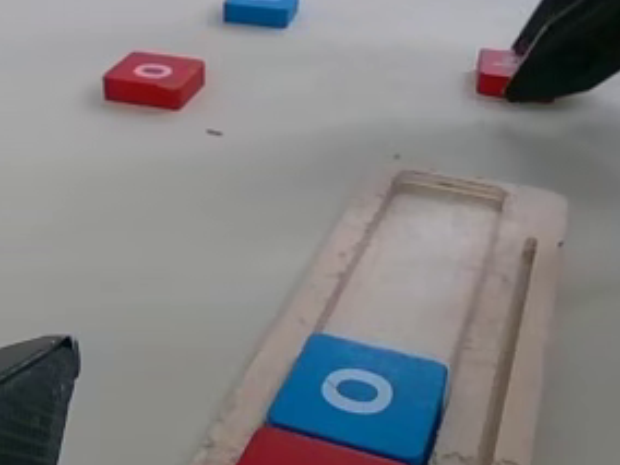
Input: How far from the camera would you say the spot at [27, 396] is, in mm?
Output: ~83 mm
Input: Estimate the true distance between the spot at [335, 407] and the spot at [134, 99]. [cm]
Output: ~18.3 cm
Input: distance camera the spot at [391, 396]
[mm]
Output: ~159 mm
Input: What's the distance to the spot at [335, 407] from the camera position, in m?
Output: ~0.155 m
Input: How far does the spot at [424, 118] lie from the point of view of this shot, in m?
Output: ~0.306 m
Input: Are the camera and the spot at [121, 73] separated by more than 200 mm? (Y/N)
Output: Y
